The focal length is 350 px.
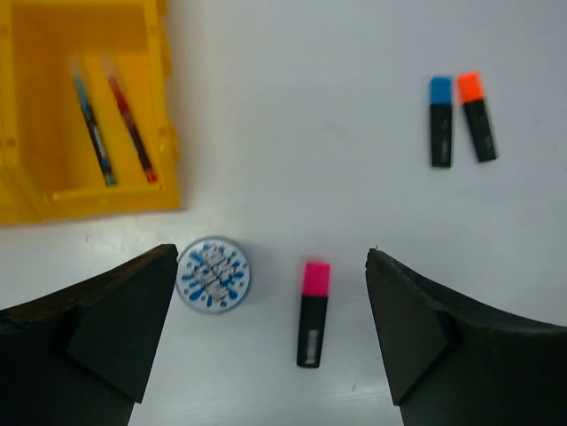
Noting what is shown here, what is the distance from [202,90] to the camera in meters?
0.366

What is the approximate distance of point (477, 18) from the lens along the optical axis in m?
0.430

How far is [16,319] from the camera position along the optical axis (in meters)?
0.069

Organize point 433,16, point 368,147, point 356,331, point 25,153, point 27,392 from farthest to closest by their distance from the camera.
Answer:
point 433,16 > point 368,147 > point 356,331 > point 25,153 > point 27,392

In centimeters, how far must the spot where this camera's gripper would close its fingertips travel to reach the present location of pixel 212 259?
14.4

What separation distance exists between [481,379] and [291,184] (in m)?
0.316

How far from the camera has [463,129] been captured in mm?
410

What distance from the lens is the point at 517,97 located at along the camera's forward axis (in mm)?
427

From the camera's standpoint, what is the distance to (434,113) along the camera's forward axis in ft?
1.293

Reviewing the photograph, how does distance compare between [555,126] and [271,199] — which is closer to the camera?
[271,199]

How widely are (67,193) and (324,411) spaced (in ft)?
1.048

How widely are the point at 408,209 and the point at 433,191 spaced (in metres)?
0.038

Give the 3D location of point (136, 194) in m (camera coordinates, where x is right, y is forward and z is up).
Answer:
(-0.129, 0.305, 0.019)

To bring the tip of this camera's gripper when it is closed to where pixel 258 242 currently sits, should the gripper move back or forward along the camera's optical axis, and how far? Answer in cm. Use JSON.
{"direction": "forward", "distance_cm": 20.9}

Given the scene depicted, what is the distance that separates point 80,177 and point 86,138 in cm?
3.9

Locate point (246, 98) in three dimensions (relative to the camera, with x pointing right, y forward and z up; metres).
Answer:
(-0.040, 0.373, 0.127)

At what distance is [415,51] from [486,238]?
0.774 ft

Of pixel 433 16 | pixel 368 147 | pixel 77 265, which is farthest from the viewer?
pixel 433 16

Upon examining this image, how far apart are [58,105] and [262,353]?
0.316 meters

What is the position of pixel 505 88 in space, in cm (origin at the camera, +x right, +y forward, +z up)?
(27.5, 42.6, 15.8)

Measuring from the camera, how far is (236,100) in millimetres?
371

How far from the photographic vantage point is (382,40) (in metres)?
0.406

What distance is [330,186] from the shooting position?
0.377m

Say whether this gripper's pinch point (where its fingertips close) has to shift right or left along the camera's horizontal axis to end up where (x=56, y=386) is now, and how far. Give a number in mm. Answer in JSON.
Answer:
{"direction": "left", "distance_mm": 42}

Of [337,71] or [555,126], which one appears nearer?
[337,71]

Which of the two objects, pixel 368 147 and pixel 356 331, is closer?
pixel 356 331

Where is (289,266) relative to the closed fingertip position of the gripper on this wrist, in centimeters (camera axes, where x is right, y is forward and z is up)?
(1.2, 21.2, -3.6)
